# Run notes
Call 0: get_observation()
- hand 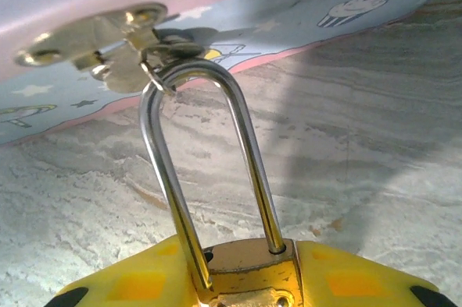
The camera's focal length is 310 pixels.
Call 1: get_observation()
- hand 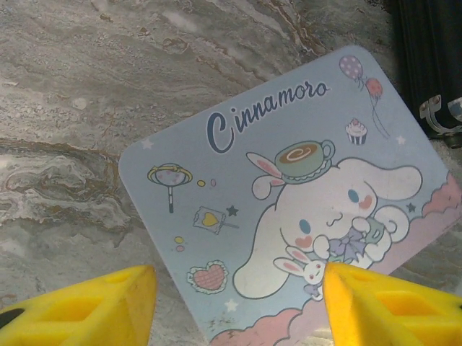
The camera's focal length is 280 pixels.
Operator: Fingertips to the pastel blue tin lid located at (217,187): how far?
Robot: 65 millimeters
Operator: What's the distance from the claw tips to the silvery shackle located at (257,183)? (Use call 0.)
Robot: 33 millimeters
